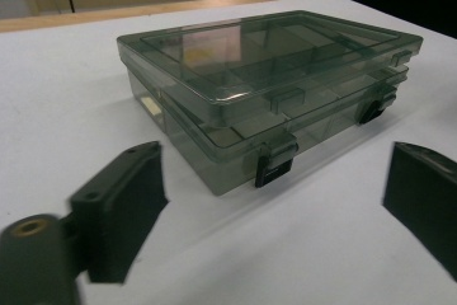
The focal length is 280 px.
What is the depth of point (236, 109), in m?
0.13
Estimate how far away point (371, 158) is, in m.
0.21
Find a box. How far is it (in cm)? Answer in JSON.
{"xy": [235, 103], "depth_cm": 12.9}
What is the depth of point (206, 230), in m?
0.15
